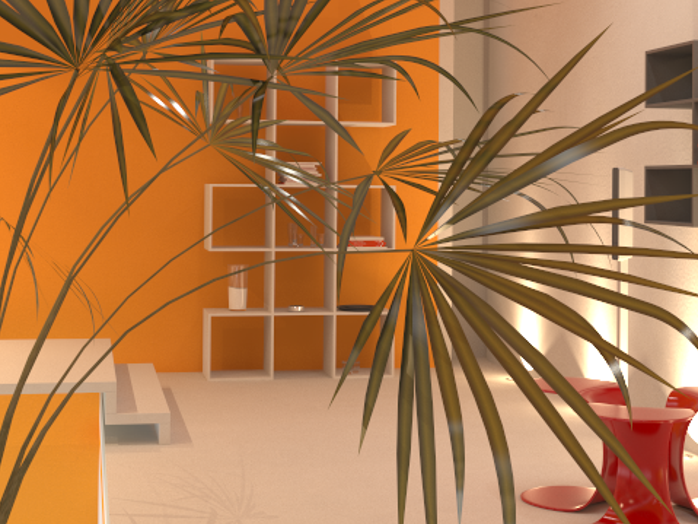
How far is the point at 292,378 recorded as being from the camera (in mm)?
8187

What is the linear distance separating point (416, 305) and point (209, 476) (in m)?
3.31

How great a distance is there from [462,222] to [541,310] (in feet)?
23.1

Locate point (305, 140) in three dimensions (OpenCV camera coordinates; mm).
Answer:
(-288, -797, 8474)

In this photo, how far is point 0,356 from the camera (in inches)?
269

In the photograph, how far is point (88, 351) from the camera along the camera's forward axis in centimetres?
710

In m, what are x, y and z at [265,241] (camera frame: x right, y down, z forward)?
(-0.54, -0.13, 8.36)

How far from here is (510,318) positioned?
339 inches

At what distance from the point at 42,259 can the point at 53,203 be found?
0.36 metres

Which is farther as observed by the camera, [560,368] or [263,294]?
[263,294]

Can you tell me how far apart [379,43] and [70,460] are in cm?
608

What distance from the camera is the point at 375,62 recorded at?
298 cm

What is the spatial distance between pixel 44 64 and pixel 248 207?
6109mm

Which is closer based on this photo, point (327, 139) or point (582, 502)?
point (582, 502)

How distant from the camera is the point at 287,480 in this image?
542 cm

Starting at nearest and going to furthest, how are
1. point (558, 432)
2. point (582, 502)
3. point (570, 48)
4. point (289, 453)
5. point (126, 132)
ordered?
point (558, 432) → point (582, 502) → point (289, 453) → point (570, 48) → point (126, 132)

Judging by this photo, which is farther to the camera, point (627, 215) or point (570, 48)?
point (570, 48)

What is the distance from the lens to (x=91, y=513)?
27.4 ft

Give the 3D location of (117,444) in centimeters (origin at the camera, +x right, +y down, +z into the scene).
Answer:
(-108, 85, 611)

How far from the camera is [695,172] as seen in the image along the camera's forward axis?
17.9 ft

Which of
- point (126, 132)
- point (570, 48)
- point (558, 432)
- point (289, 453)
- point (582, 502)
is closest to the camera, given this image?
point (558, 432)

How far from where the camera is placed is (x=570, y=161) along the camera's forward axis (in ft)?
7.71

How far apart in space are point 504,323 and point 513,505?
1.10ft
